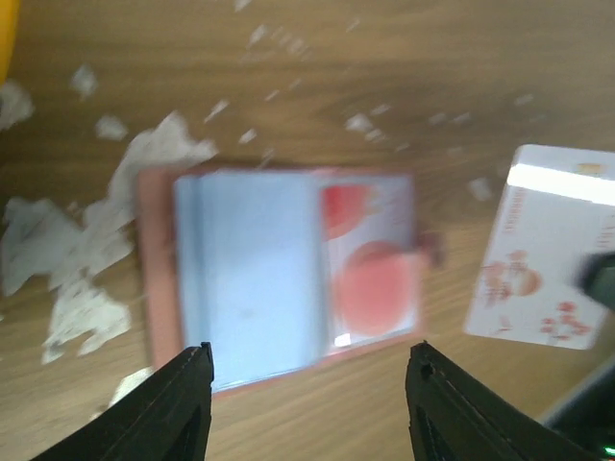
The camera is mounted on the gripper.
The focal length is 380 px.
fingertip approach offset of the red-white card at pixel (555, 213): 59 mm.
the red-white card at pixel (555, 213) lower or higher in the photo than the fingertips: Higher.
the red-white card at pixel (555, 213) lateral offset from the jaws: Right by 93 mm.
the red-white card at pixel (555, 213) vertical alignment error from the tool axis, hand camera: Up by 18 mm.
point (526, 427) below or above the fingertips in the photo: Below.
